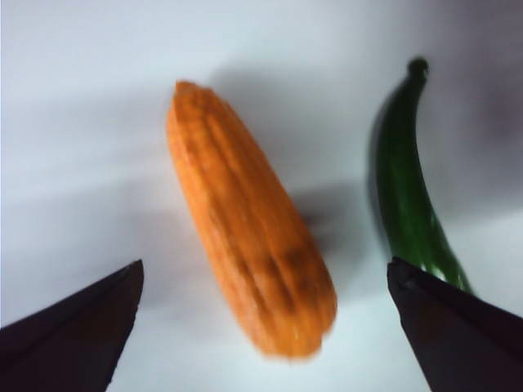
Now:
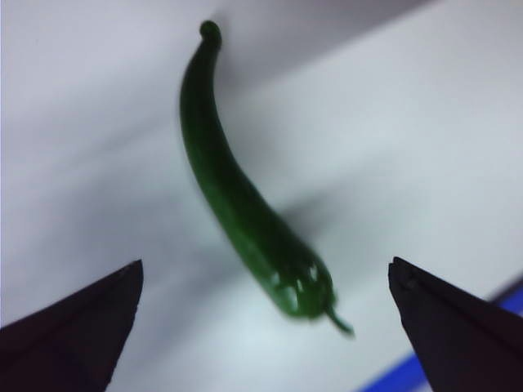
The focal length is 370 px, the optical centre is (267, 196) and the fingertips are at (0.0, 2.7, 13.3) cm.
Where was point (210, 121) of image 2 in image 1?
[410, 150]
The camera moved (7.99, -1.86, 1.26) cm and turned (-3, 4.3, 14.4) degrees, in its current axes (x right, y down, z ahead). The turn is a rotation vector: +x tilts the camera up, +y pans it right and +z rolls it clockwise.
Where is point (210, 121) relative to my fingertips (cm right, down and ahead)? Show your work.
Match in image 1: (410, 150)
Lens distortion: small
Without the rotation = (410, 150) rotated by (3, -4.3, -14.4) degrees = (363, 101)
Parallax in x = 363 - 210 = 153 px
Pixels from centre = 363 - 267 = 96 px
Depth = (focal length × move right - pixels from centre × move ahead) / parallax = (370 × 7.99 - 96 × 1.26) / 153 = (2956.3 - 120.96) / 153 = 2835.34 / 153 = 18.5 cm
Right of the camera = (x - centre x) × depth / focal length = (210 - 267) × 18.5 / 370 = -2.9 cm
Down from the camera = (y - centre y) × depth / focal length = (121 - 196) × 18.5 / 370 = -3.8 cm
From the fingertips = (right, down, depth) - fingertips = (-2.9, -3.8, 18.5) - (0.0, 2.7, 13.3) = (-2.9, -6.5, 5.2) cm
Between the fingers? no
